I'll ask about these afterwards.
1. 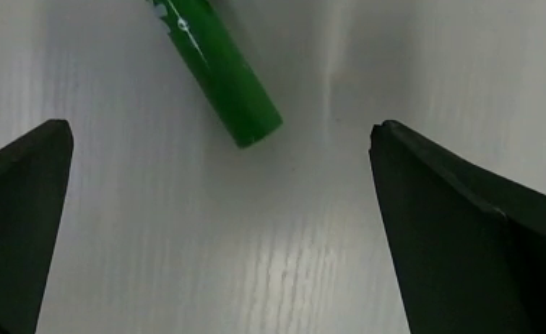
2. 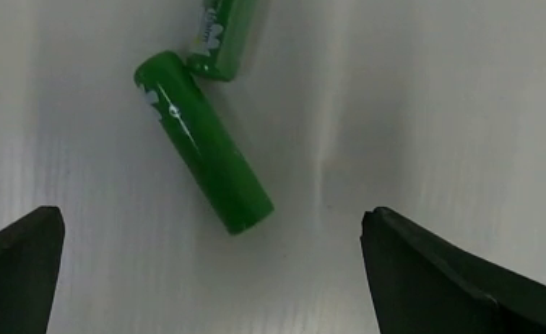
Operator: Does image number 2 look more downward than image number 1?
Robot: no
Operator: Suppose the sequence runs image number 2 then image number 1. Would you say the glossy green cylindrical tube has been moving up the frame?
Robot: yes
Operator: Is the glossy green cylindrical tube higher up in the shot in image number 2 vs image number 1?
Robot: no
